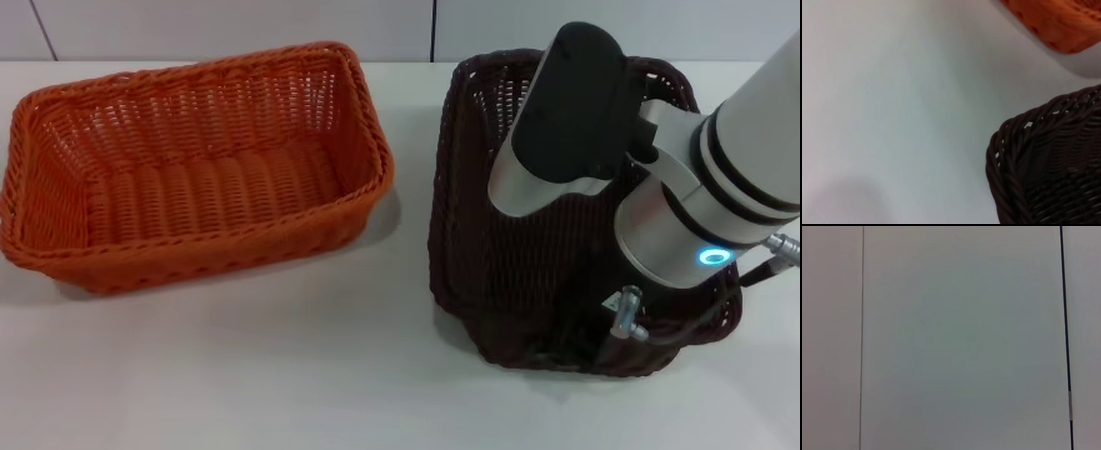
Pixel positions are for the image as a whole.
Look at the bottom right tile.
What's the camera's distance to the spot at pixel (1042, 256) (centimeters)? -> 48.4 centimeters
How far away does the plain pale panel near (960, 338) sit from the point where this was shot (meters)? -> 0.525 meters
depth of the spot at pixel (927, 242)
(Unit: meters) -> 0.559 meters
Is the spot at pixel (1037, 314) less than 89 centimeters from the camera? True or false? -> true
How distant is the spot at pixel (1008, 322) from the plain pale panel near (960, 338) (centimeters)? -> 9.1 centimeters
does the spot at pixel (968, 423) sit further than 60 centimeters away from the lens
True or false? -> false
